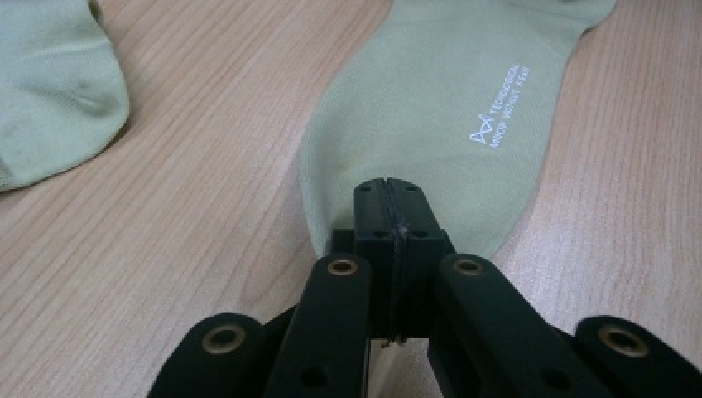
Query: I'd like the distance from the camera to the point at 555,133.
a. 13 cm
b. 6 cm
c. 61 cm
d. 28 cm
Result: a
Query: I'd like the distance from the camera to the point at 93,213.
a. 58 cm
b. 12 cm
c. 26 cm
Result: b
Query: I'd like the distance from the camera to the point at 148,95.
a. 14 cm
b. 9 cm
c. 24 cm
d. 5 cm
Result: a
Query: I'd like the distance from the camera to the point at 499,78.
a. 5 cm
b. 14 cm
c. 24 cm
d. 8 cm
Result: b
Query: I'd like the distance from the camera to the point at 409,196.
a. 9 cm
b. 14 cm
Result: a
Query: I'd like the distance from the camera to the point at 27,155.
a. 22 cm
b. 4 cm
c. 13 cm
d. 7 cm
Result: c
